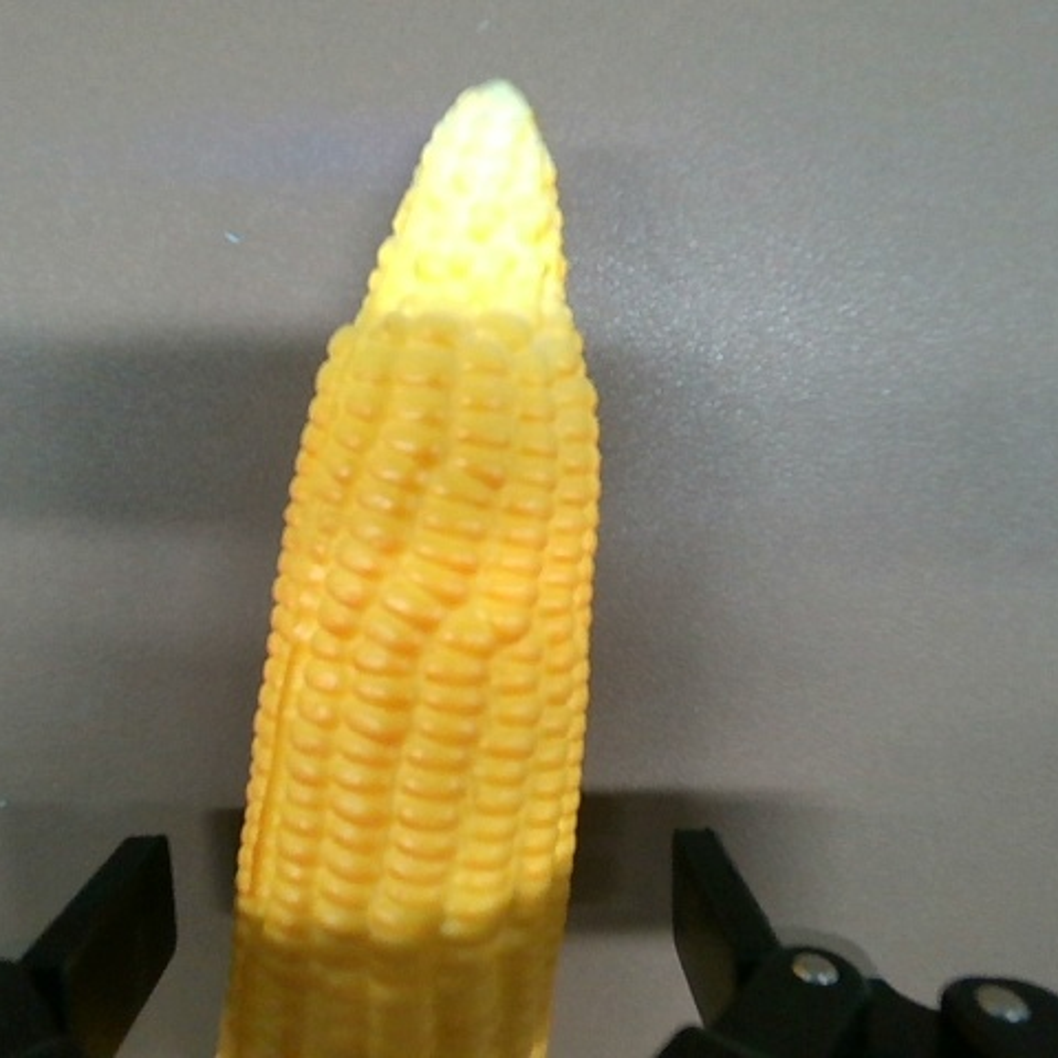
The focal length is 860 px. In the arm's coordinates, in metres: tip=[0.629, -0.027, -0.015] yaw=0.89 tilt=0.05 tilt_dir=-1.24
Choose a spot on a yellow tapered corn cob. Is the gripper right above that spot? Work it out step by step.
Yellow tapered corn cob: at (435, 664)
Spot straight below the gripper: (425, 842)
Offset right in the picture ≈ 0.006 m
Offset up in the picture ≈ 0.051 m
Picture right, in the arm's axes = (cos(yaw), sin(yaw)) = (cos(0.89), sin(0.89)) = (0.629, 0.777)
Picture up, in the arm's axes = (-sin(yaw), cos(yaw)) = (-0.777, 0.629)
Move = offset right × picture right + offset up × picture up = 0.006 × (0.629, 0.777) + 0.051 × (-0.777, 0.629) = (-0.036, 0.037) m
Goal = tip + move = (0.629, -0.027) + (-0.036, 0.037) = (0.593, 0.010) m
Length of the move = √((-0.036)² + 0.037²) = 0.052 m
Lined up (within 0.02 m)? 0.052 ≥ 0.02, so no
